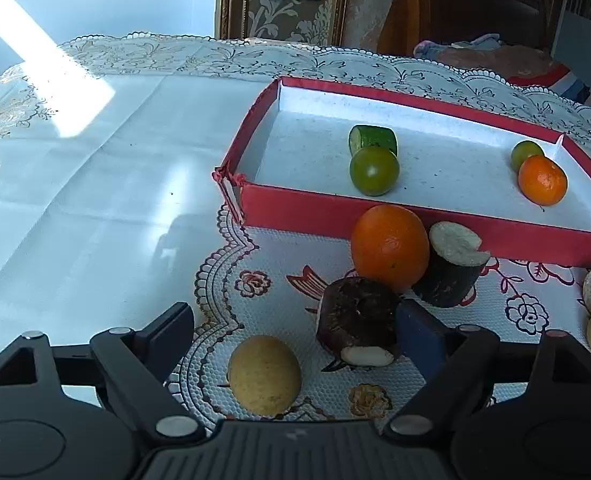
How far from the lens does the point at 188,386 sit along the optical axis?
0.495 feet

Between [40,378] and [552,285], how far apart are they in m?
0.266

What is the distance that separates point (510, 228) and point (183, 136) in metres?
0.250

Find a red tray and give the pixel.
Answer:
(504, 237)

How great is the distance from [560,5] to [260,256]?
3601mm

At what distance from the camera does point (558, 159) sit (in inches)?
14.08

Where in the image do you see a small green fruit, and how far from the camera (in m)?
(526, 153), 0.305 m

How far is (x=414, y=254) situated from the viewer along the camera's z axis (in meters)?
0.179

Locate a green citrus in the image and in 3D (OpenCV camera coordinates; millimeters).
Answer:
[374, 171], at (51, -44, 252)

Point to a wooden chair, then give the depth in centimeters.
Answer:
[459, 1], 118.5 centimeters

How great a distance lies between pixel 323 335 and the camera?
6.36 inches

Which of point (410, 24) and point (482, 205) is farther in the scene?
point (410, 24)

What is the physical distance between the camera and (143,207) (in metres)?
0.233

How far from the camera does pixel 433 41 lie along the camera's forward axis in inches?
44.68

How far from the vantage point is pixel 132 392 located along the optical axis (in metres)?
0.071

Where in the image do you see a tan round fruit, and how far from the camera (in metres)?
(264,375), 0.137 metres

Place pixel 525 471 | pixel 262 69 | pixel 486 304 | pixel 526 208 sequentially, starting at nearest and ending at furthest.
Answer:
pixel 525 471
pixel 486 304
pixel 526 208
pixel 262 69

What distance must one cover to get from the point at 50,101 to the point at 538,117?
643mm

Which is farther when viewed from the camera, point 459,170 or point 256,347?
point 459,170

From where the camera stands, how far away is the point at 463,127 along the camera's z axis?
1.180ft

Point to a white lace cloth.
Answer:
(32,188)

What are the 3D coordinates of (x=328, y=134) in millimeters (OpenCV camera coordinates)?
(28, -91, 337)

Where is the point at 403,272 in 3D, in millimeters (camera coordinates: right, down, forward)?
(49, 15, 179)
